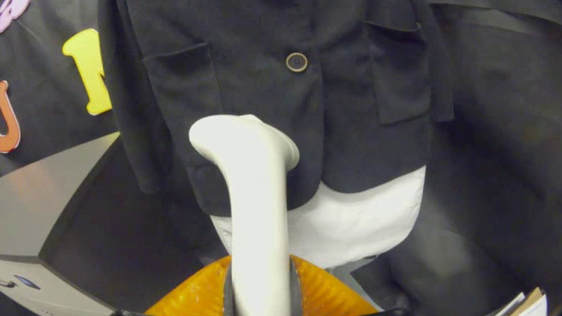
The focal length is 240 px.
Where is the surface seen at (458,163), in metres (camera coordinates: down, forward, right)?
(0.014, 0.538, 0.498)

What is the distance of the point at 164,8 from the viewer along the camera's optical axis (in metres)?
0.196

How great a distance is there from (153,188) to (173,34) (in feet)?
0.869

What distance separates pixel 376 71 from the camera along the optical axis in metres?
0.259

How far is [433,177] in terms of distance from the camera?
65.1 centimetres

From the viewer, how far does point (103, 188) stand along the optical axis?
0.271 m

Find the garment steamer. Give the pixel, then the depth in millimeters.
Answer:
(255, 218), 125 millimeters

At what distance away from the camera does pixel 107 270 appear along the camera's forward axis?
21.0 cm

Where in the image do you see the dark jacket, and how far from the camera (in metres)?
[266,53], 0.242 metres

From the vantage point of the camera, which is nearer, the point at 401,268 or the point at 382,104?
the point at 382,104

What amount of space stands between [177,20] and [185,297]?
28.6 centimetres

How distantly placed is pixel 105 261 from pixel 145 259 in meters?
0.135

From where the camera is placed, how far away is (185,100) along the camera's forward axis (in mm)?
257

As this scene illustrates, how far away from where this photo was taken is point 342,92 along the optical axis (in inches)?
10.54

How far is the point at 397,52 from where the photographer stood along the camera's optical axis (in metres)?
0.252

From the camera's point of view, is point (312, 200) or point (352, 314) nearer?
point (352, 314)

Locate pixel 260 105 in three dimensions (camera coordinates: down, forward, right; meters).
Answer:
(-0.069, 0.269, -0.023)

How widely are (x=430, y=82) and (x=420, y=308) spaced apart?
43.96 inches

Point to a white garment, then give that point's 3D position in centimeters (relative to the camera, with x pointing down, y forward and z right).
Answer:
(356,226), at (12.0, 34.8, 11.8)
